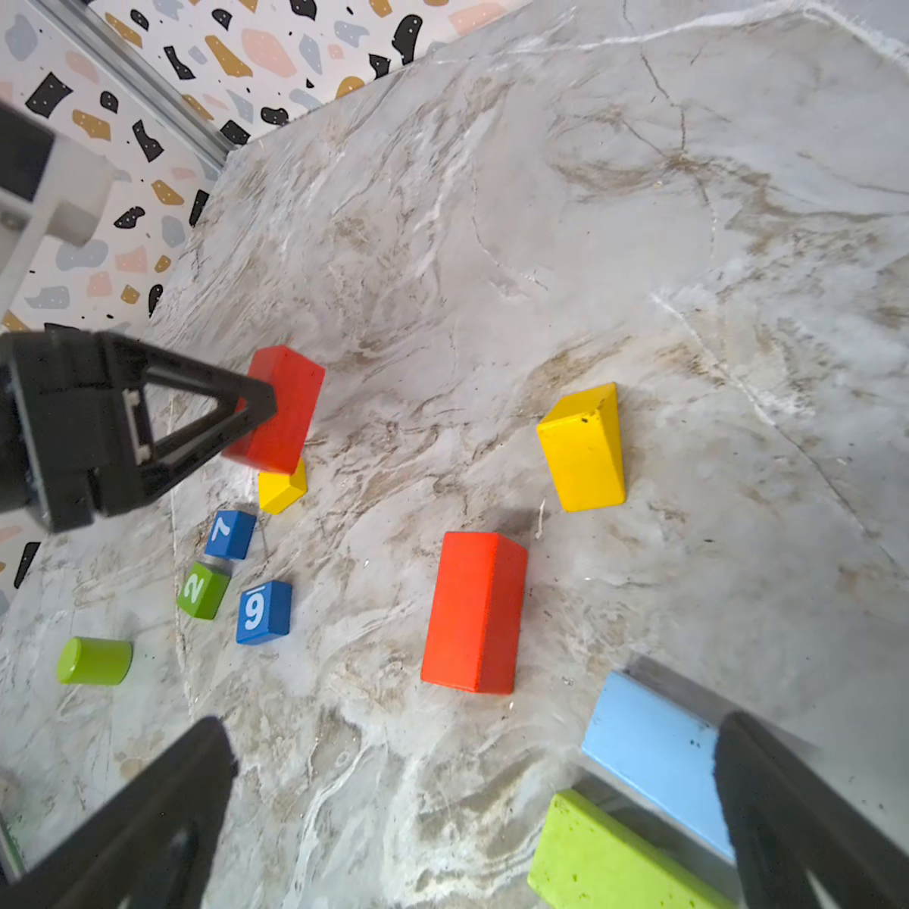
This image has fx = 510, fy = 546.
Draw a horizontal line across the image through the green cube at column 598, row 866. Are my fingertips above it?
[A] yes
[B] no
[A]
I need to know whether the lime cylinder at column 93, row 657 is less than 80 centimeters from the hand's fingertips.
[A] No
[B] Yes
[B]
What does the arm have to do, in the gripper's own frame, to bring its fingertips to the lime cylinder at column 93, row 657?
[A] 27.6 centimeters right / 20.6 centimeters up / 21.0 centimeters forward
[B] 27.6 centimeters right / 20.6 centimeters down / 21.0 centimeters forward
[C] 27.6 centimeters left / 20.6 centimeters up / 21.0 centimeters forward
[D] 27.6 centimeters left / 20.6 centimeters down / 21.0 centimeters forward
[D]
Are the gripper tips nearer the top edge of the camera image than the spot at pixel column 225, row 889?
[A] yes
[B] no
[A]
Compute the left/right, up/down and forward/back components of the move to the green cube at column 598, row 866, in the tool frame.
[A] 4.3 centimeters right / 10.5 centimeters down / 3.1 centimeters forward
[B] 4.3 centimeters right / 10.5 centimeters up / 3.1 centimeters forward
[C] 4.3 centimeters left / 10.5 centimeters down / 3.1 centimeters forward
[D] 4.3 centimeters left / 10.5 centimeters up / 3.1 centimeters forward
[A]
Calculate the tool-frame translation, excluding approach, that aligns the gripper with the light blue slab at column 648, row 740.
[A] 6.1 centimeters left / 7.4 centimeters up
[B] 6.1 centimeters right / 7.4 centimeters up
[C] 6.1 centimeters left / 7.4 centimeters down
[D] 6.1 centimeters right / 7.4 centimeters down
[D]
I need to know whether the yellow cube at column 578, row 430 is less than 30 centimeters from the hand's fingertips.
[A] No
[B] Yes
[B]
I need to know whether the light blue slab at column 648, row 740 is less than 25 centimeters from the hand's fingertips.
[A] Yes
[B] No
[A]
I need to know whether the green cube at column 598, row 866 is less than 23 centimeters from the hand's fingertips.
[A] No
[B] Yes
[B]
